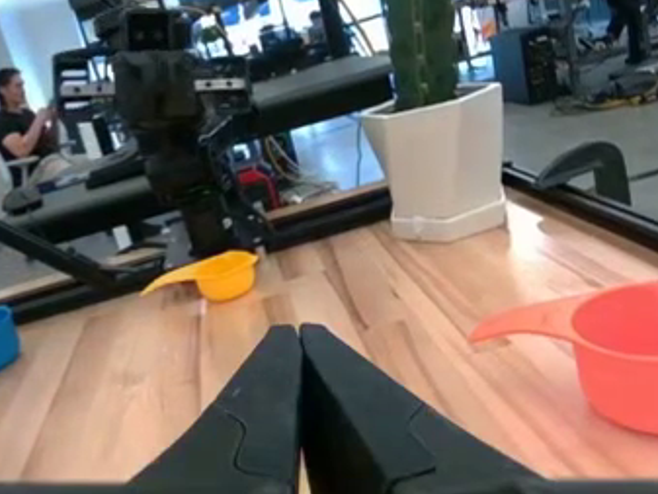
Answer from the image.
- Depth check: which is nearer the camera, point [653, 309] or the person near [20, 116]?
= point [653, 309]
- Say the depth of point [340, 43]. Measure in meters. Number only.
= 1.500
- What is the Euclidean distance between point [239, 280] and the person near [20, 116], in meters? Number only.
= 4.039
